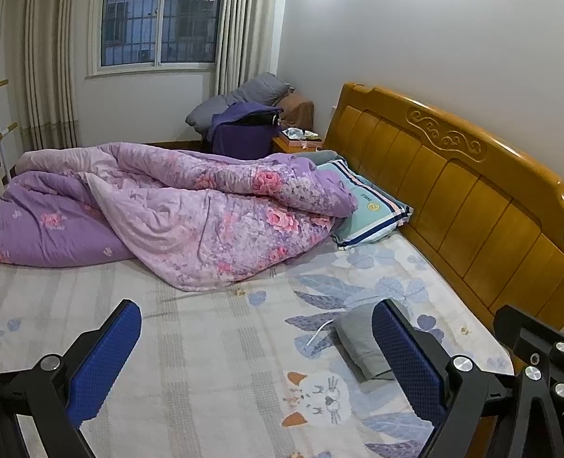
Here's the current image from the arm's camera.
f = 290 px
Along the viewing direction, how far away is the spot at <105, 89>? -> The distance between the lens and the spot at <105, 89> is 95.0 inches.
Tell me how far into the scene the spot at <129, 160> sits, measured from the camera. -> Looking through the camera, the spot at <129, 160> is about 50.8 inches away.
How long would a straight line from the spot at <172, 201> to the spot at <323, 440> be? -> The spot at <323, 440> lies at a distance from the spot at <172, 201> of about 37.3 inches.
